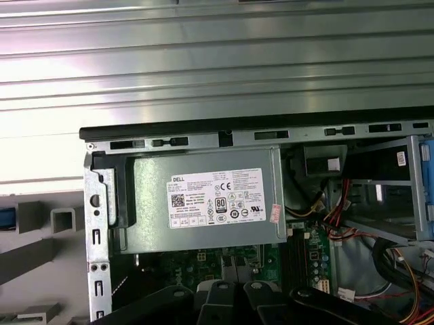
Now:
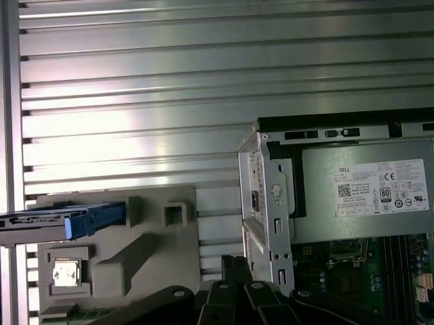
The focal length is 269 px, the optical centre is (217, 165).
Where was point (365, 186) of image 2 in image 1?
[199, 196]
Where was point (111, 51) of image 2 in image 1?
[15, 55]
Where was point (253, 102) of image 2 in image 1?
[157, 106]
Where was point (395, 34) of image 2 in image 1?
[304, 36]
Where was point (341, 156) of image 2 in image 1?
[175, 165]
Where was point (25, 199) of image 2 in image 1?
out of view
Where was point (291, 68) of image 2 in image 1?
[197, 71]
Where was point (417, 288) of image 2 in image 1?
hidden
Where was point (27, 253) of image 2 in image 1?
out of view
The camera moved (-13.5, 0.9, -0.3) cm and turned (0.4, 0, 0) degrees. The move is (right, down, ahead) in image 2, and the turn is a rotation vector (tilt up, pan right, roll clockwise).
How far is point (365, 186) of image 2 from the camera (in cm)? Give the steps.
Match in image 1: (199, 196)
Lens distortion: small
Without the rotation = (199, 196) rotated by (-0.4, 0, 0) degrees = (199, 198)
Parallax in x = 199 − 365 = -166 px
Pixels from centre = 199 − 217 = -18 px
Depth = (focal length × move right − pixels from centre × move ahead) / parallax = (269 × (-13.5) − (-18) × (-0.3)) / (-166) = (-3631.5 − 5.4) / (-166) = -3636.9 / (-166) = 21.9 cm
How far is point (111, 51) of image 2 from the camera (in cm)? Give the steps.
Match in image 1: (15, 55)
Lens distortion: small
Without the rotation = (15, 55) rotated by (-0.4, 0, 0) degrees = (16, 57)
Parallax in x = 16 − 111 = -95 px
Pixels from centre = 16 − 217 = -201 px
Depth = (focal length × move right − pixels from centre × move ahead) / parallax = (269 × (-13.5) − (-201) × (-0.3)) / (-95) = (-3631.5 − 60.3) / (-95) = -3691.8 / (-95) = 38.9 cm
